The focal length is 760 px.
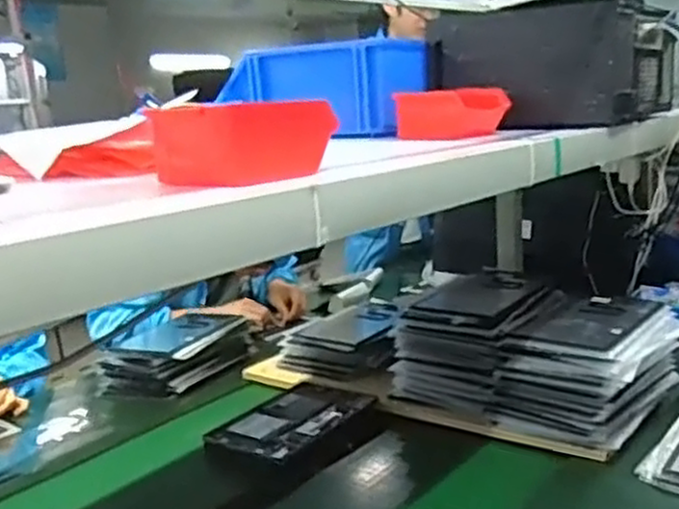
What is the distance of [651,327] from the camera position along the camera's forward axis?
1.18 metres

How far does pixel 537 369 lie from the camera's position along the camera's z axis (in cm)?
113.2

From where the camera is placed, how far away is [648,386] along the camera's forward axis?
3.864 feet

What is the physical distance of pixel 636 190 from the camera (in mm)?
1475

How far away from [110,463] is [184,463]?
5.10 inches

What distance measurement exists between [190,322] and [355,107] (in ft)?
2.38

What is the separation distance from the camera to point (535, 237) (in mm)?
1706

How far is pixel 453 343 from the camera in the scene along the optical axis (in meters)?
1.22

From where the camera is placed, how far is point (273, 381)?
59.13 inches

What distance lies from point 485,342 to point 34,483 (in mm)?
720

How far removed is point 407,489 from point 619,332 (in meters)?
0.40

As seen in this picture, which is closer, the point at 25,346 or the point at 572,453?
the point at 572,453

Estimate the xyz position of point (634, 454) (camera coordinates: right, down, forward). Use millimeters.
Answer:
(429, 292, 1088)

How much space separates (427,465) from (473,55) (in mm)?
667

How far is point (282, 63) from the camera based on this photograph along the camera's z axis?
4.135 feet

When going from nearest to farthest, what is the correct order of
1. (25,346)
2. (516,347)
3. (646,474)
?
(646,474), (516,347), (25,346)

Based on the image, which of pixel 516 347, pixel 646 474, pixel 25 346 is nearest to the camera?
pixel 646 474

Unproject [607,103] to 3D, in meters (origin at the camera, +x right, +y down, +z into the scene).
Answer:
(0.408, -0.230, 1.142)

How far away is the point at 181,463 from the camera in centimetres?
118.1

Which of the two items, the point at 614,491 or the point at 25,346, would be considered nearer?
the point at 614,491

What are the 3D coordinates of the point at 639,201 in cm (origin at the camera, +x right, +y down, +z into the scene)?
(59.0, -10.4, 147.3)

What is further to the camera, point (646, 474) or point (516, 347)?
point (516, 347)

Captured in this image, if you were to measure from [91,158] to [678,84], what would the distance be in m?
1.10
